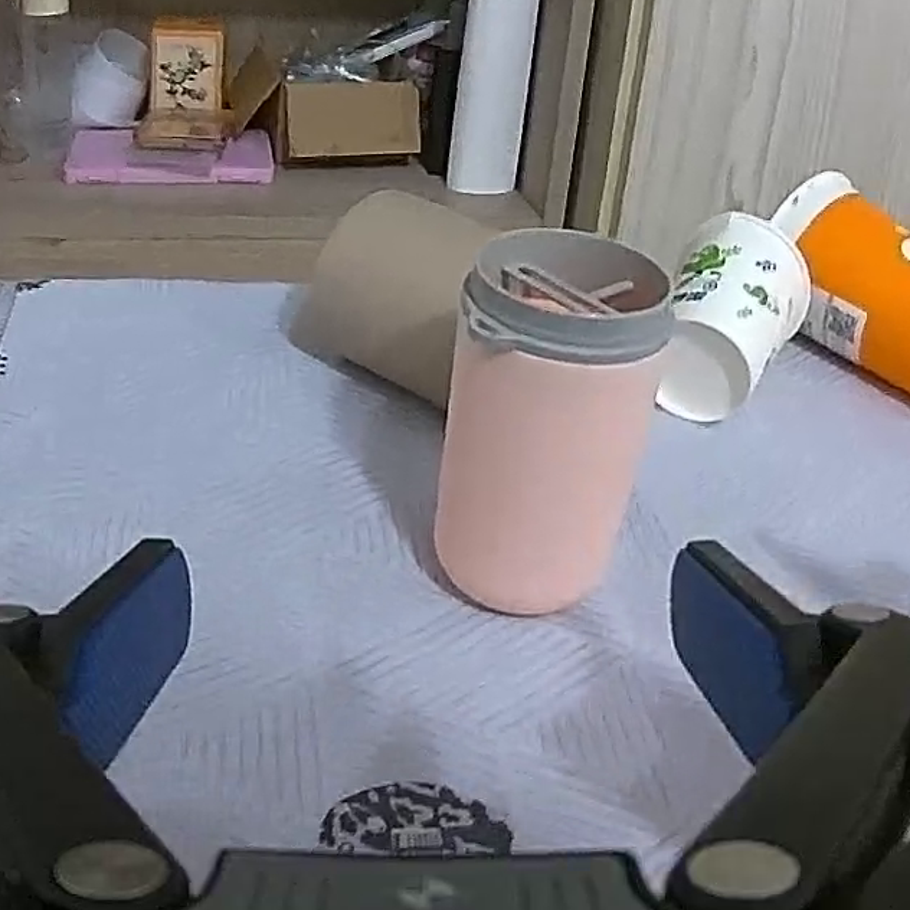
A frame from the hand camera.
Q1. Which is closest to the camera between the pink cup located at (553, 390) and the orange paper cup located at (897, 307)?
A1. pink cup

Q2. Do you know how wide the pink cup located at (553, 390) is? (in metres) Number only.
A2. 0.058

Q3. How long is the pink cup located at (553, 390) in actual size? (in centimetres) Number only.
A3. 12.0

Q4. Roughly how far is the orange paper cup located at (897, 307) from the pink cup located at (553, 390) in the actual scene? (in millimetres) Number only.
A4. 268

